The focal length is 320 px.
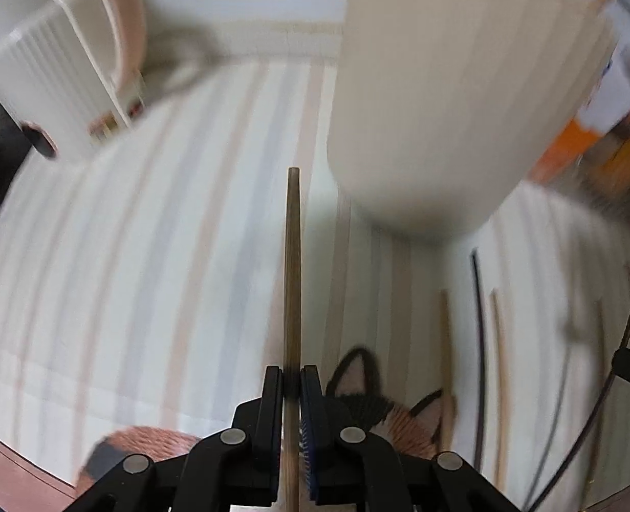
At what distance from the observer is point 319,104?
274 mm

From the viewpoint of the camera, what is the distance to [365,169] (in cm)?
18.4

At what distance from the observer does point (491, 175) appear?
151 mm

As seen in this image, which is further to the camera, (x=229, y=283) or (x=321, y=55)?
(x=321, y=55)

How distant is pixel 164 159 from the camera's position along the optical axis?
23.9 centimetres

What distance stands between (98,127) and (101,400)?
9.51 inches

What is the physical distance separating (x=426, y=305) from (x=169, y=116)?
0.925ft

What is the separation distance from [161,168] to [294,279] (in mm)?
183

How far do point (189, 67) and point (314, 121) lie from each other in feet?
0.585

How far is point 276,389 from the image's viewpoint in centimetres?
9.7

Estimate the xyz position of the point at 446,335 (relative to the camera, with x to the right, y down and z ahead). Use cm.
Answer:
(9.1, 5.2, 19.5)

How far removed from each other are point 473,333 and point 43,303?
13.16 inches

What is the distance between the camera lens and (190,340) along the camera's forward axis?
0.182 m

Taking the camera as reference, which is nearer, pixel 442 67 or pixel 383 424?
pixel 442 67

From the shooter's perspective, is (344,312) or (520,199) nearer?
(344,312)

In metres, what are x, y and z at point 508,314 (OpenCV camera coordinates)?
(0.149, 0.039, 0.202)

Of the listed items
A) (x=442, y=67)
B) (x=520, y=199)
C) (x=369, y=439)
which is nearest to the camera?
(x=369, y=439)

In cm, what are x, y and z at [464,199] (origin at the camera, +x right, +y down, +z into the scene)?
(9.1, -3.6, 17.3)

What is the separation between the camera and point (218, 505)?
0.045 metres

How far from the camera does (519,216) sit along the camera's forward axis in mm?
239

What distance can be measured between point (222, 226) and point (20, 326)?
200 mm

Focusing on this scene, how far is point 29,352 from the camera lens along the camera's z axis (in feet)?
0.532

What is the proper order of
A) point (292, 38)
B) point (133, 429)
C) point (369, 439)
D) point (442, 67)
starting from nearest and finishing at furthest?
1. point (369, 439)
2. point (442, 67)
3. point (133, 429)
4. point (292, 38)
